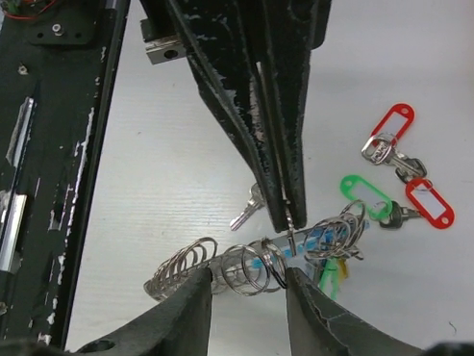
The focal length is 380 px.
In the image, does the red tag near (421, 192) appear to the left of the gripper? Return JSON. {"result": false}
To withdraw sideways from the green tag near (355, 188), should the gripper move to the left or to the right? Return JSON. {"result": "left"}
